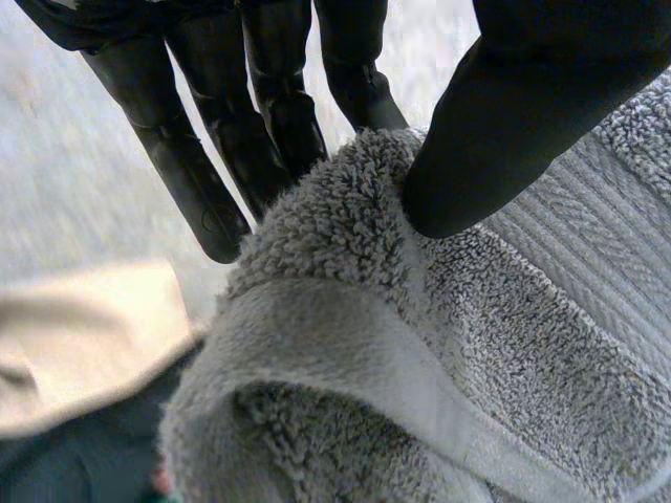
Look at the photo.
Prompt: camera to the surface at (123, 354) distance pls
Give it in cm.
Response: 27.6 centimetres

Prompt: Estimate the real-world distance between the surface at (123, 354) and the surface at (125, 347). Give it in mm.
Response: 5 millimetres

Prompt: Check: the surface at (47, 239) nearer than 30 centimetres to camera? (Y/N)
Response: N

